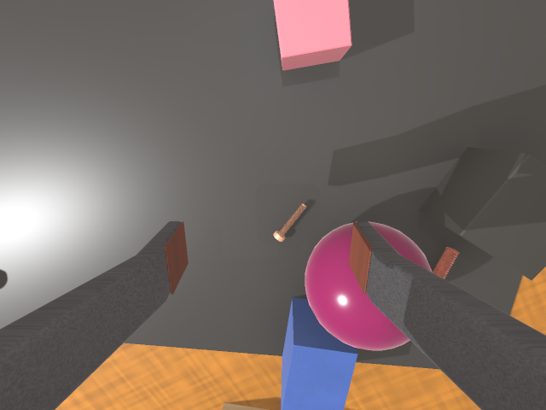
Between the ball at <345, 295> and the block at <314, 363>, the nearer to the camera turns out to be the ball.
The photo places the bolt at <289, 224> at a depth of 18.0 centimeters.
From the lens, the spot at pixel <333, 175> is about 17.6 centimeters away.
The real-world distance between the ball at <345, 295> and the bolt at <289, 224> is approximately 6.3 centimeters.
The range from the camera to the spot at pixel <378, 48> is 15.6 centimeters.
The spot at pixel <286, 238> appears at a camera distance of 18.8 centimeters.
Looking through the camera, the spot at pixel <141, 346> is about 21.9 centimeters away.
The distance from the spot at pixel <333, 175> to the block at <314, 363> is 10.8 centimeters.
